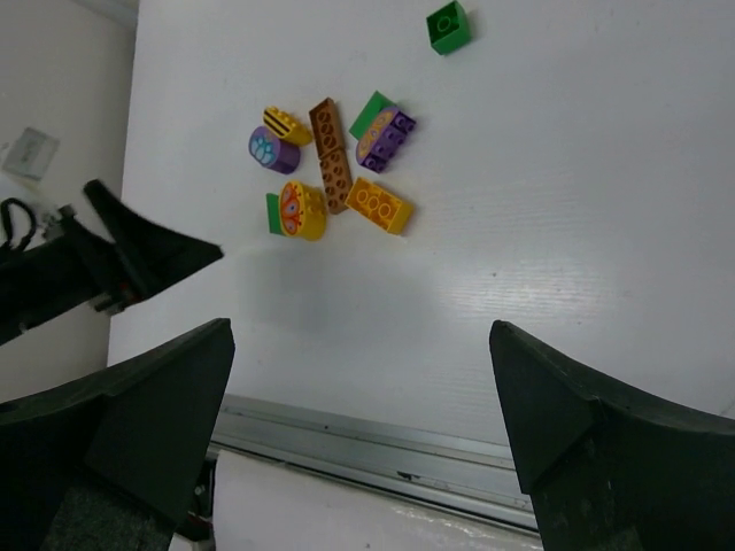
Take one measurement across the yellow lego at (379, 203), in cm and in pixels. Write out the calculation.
Physical span ~ 3.0 cm
Edge pixels: (371, 219), (386, 191)
Span in the image = sqrt((386 - 371)**2 + (219 - 191)**2) = 32 px
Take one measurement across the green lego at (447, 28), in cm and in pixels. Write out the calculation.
Physical span ~ 3.6 cm
Edge pixels: (430, 37), (466, 19)
Span in the image = sqrt((466 - 430)**2 + (37 - 19)**2) = 40 px
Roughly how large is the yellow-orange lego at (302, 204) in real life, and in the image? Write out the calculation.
Physical span ~ 5.7 cm
Edge pixels: (302, 184), (302, 238)
Span in the image = 238 - 184 = 54 px
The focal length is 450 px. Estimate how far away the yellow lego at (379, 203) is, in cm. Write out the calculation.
Depth = focal length * physical span / span in the image = 450 * 3.0 / 32 = 42.2 cm
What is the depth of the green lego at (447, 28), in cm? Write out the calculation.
Depth = focal length * physical span / span in the image = 450 * 3.6 / 40 = 40.5 cm
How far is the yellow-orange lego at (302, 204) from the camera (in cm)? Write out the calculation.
Depth = focal length * physical span / span in the image = 450 * 5.7 / 54 = 47.5 cm
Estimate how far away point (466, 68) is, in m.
0.407
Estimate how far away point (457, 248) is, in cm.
39.4
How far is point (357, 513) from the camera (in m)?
0.419
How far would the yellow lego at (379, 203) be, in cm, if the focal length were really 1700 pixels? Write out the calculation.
Depth = focal length * physical span / span in the image = 1700 * 3.0 / 32 = 159.4 cm
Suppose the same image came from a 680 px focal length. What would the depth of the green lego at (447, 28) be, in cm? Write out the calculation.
Depth = focal length * physical span / span in the image = 680 * 3.6 / 40 = 61.2 cm
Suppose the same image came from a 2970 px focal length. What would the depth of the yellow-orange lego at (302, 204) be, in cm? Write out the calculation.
Depth = focal length * physical span / span in the image = 2970 * 5.7 / 54 = 313.5 cm
